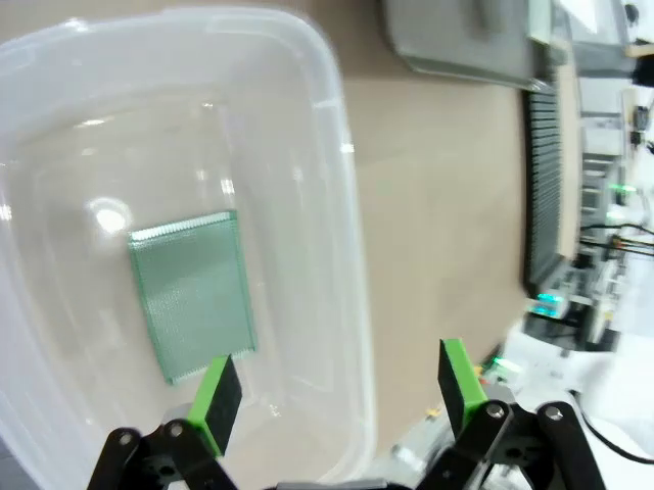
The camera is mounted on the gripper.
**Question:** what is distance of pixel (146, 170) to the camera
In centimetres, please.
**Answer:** 22.4 cm

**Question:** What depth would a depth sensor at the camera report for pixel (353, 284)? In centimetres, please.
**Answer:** 22.3 cm

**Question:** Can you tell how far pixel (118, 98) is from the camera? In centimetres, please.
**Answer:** 20.0 cm

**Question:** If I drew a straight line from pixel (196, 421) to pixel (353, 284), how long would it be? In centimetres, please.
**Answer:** 13.9 cm

